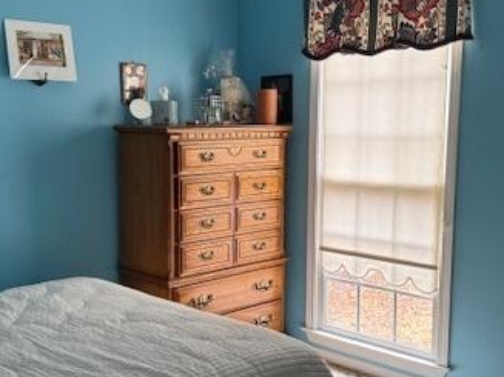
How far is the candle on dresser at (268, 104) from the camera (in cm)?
392.0
